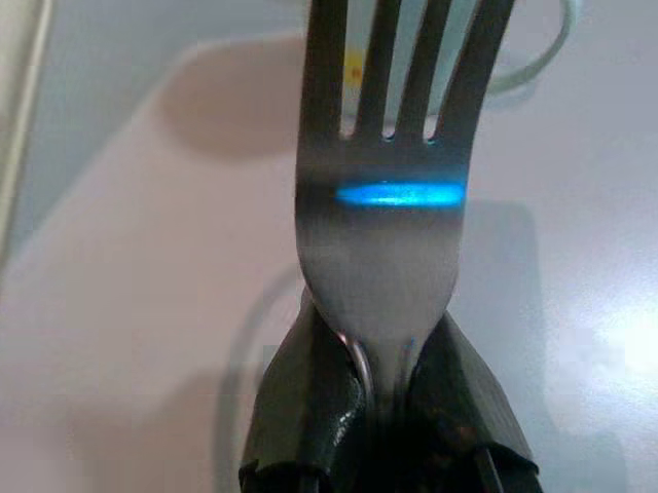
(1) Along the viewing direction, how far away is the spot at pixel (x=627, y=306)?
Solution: 0.148 metres
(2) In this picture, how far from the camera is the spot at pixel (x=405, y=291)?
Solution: 0.072 metres
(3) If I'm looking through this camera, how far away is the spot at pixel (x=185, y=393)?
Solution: 0.147 metres
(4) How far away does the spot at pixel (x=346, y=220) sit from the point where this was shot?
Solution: 0.072 metres
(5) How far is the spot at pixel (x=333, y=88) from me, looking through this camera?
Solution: 0.070 metres
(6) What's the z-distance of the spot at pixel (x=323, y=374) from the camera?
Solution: 0.062 metres
